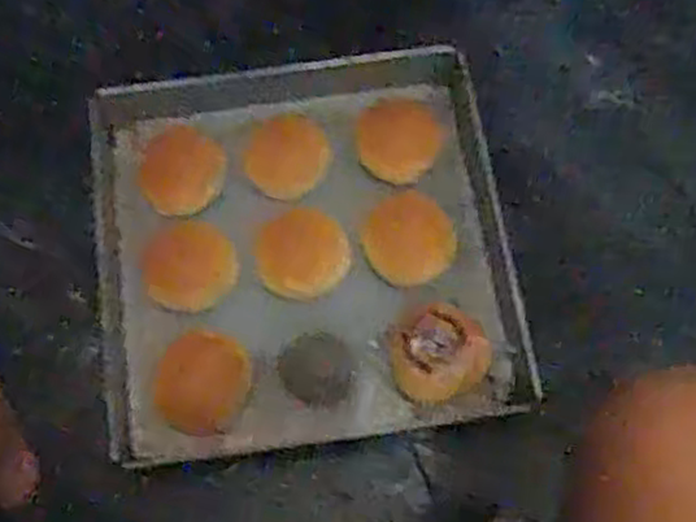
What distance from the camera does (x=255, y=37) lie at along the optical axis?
3.260 ft

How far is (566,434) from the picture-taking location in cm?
86.9

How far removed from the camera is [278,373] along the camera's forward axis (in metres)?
0.906

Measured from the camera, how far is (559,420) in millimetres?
873

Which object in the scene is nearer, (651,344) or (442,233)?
(651,344)

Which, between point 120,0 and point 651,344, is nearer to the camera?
point 651,344

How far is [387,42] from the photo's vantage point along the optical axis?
99.9 centimetres

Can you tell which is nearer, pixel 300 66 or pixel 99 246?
pixel 99 246

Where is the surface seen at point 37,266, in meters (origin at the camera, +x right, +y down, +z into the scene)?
(-0.329, 0.006, 0.880)

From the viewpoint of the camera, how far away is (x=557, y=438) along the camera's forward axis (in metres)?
0.870

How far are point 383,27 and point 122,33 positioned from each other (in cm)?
30.2

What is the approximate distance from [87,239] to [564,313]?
1.679 feet

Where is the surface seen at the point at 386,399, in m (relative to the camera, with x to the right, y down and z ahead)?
(0.040, 0.145, 0.888)

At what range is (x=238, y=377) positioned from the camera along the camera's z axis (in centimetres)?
90.1

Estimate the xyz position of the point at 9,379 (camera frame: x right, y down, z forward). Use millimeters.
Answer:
(-341, 120, 839)

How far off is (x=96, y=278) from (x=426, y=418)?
1.240 ft

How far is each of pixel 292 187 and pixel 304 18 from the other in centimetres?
20.5

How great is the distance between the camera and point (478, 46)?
0.978 m

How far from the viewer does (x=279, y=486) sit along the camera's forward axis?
86.9 centimetres

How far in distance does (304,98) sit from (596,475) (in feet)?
1.719

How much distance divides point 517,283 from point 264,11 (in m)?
0.433
